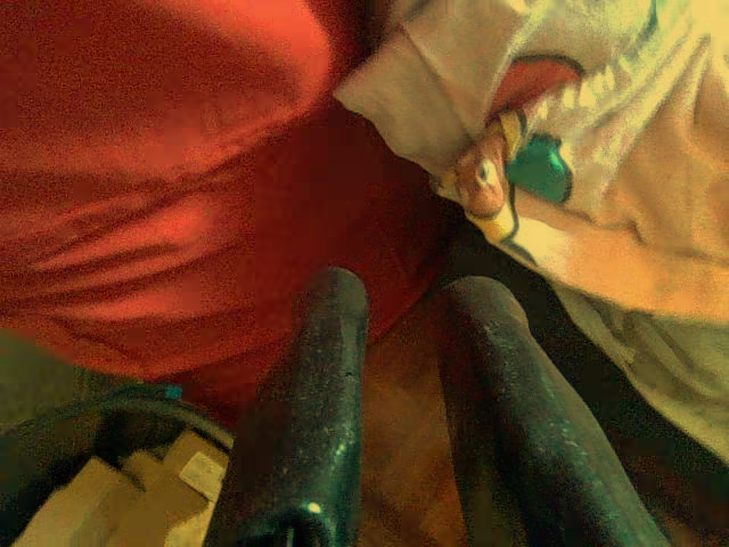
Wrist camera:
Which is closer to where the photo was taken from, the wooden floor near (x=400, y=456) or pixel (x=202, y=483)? It's pixel (x=202, y=483).
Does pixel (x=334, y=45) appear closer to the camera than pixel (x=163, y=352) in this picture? Yes.
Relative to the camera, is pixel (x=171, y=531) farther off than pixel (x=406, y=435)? No.
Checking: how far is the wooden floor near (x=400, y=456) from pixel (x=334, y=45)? Estimated: 50.3 cm.
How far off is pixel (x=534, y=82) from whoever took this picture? Depth: 24.1 cm.
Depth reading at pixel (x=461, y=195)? 26.6 cm, roughly.
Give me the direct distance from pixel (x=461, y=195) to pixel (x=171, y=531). The distance is about 40.9 cm.
